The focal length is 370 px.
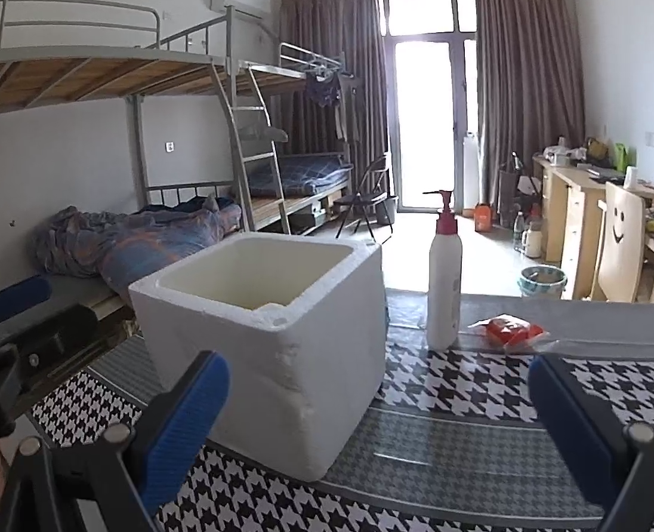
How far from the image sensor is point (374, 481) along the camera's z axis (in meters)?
0.272

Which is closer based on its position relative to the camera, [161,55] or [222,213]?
[161,55]

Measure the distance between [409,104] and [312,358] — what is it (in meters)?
3.984

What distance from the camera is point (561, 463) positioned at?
24.1cm

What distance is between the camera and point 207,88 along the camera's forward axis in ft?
8.667

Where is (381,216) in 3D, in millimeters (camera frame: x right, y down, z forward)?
(530, -489, 3575)

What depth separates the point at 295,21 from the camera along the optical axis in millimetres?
3628

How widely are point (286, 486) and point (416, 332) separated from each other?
0.929 ft

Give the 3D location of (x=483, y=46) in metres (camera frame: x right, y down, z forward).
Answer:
(1.505, -2.214, 2.959)

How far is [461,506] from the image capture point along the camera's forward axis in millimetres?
231

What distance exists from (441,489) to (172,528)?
0.229 meters

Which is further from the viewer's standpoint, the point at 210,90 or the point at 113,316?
the point at 210,90

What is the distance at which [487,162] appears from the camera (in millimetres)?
3372

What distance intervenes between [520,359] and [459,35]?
13.000ft

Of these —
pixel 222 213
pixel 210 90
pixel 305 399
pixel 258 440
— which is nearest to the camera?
pixel 305 399

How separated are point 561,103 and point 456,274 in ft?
11.932

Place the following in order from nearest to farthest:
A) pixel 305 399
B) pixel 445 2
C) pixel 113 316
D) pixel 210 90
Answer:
pixel 305 399 → pixel 113 316 → pixel 210 90 → pixel 445 2

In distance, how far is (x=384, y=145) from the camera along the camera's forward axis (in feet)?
12.305

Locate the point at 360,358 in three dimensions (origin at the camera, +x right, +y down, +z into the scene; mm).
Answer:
(29, 84, 325)

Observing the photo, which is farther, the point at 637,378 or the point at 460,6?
the point at 460,6

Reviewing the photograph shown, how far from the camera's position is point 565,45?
8.472 ft

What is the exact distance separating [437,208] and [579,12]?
273.6 centimetres

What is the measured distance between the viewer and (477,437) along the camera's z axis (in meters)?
0.297
